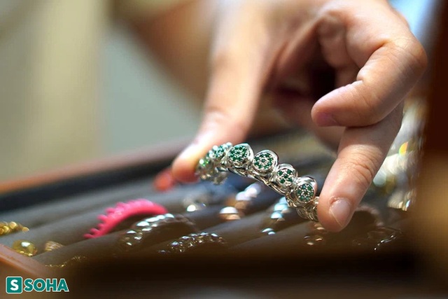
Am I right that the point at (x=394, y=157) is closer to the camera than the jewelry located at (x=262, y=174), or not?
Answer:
no
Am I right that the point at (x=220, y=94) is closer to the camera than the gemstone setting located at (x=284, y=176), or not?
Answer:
no
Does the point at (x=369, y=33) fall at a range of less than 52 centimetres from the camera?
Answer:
yes
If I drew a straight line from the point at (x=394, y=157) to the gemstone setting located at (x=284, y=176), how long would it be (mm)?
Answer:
around 102 millimetres
